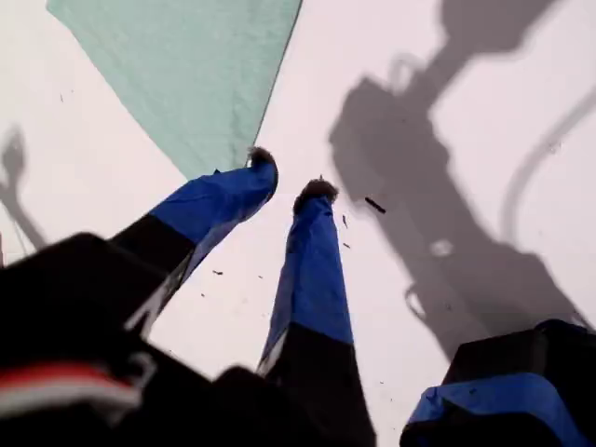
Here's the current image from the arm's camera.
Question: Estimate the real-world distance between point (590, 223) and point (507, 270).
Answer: approx 44 mm

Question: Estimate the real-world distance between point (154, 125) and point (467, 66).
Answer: approx 236 mm

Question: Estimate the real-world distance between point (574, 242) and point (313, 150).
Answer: approx 149 mm

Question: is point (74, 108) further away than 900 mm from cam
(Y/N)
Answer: N

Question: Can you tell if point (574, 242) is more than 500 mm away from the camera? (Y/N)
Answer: N

